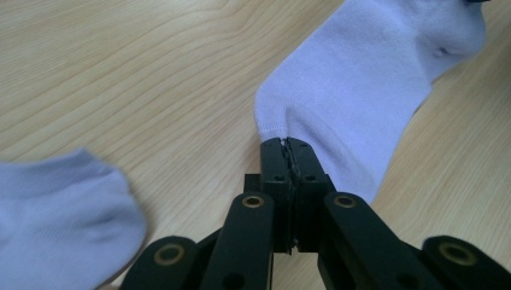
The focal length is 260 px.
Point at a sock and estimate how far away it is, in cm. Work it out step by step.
Location: (339, 98)
Edge pixels: (314, 31), (417, 105)
Size in the image = √((417 - 314)² + (105 - 31)²) = 127 px
Real size ≈ 8.7 cm
Depth = focal length × real size / size in the image = 260 × 8.7 / 127 = 17.8 cm
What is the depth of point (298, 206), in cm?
7.9
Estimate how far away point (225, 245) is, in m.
0.056
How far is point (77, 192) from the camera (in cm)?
13.2
